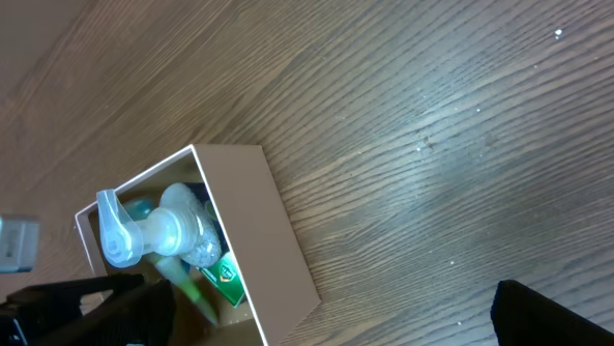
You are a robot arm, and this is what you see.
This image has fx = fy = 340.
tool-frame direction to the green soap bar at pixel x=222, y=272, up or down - down
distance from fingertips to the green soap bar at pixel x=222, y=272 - 0.31 m
